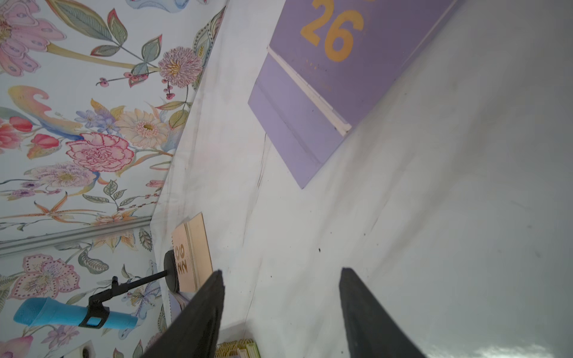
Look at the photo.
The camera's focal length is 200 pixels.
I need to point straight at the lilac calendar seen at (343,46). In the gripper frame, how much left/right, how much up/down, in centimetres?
Move the gripper 5cm to the right and 10cm up.

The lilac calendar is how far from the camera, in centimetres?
It's 17cm away.

